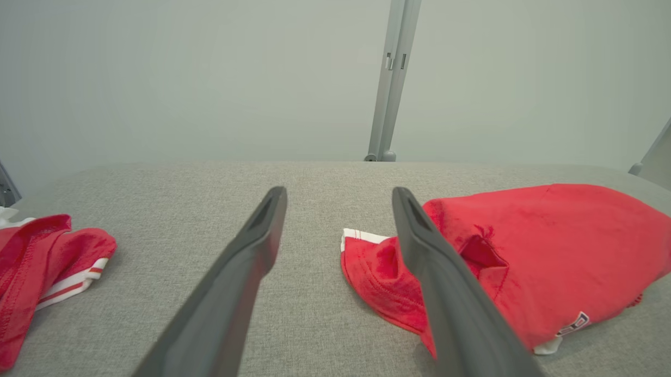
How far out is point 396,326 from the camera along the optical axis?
0.198m

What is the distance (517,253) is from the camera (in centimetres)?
18.6

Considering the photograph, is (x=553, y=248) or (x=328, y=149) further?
(x=328, y=149)

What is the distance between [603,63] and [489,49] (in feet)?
1.163

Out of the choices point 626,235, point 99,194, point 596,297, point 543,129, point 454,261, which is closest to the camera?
point 454,261

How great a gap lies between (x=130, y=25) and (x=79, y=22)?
3.88 inches

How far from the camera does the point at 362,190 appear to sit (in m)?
0.345

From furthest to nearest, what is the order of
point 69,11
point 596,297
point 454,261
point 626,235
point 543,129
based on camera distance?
point 543,129 > point 69,11 > point 626,235 > point 596,297 > point 454,261

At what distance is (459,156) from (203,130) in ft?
2.356

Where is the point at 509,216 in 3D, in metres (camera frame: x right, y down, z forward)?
(0.137, 0.022, 0.209)

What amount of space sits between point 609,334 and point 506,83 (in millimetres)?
668

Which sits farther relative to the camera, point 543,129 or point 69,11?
point 543,129

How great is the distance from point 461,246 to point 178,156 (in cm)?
70.5

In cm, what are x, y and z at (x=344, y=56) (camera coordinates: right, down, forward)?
(2.1, -30.4, 60.0)

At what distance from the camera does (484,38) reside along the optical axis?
24.54 inches

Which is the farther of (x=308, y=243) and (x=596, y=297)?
(x=308, y=243)

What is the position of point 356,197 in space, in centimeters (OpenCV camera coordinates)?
(2.7, 1.1, 33.0)

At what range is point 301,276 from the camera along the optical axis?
0.226 metres

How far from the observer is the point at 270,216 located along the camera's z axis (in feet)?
0.287

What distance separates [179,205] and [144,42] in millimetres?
464

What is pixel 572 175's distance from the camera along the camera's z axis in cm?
45.4

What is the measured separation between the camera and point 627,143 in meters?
0.847

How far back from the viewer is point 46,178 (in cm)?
65.1
